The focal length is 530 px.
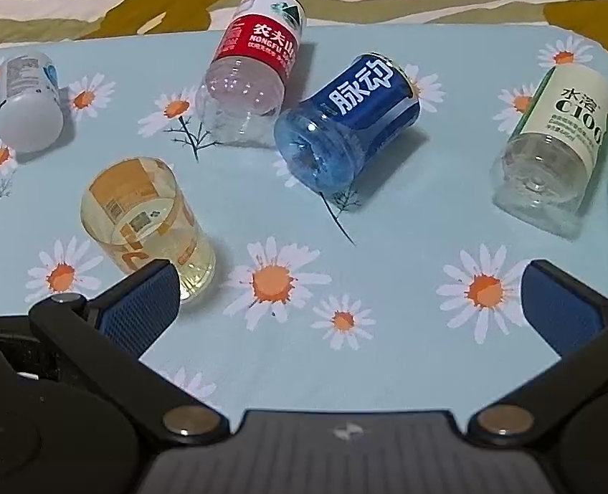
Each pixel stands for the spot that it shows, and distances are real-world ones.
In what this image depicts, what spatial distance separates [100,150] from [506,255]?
324 mm

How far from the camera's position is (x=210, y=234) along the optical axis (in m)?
0.369

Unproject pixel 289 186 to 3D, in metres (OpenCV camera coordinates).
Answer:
(-0.011, -0.043, 0.382)

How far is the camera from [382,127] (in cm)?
34.7

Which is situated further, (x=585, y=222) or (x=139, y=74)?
(x=139, y=74)

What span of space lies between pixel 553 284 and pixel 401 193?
25.9 centimetres

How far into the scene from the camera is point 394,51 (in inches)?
17.35

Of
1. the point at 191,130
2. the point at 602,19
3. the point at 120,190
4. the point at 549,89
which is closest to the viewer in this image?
the point at 120,190

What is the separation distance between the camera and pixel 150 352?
329 mm

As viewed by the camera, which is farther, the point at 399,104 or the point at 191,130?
the point at 191,130

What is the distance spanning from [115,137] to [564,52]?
40.4 cm

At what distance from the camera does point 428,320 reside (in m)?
0.322

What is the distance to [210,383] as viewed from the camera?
1.039 feet

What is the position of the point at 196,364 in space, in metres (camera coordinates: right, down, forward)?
(-0.067, 0.074, 0.324)

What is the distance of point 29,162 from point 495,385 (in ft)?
1.316

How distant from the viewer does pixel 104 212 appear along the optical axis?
0.304 meters

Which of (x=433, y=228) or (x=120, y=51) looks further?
(x=120, y=51)

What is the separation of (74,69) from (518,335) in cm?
45.5

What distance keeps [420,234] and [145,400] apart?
0.301 meters

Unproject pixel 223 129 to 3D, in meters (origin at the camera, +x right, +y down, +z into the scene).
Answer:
(-0.062, -0.088, 0.397)

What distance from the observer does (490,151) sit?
37.8 centimetres

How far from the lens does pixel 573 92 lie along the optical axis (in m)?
0.318

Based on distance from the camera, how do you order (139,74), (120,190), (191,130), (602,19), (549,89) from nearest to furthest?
1. (120,190)
2. (549,89)
3. (191,130)
4. (139,74)
5. (602,19)
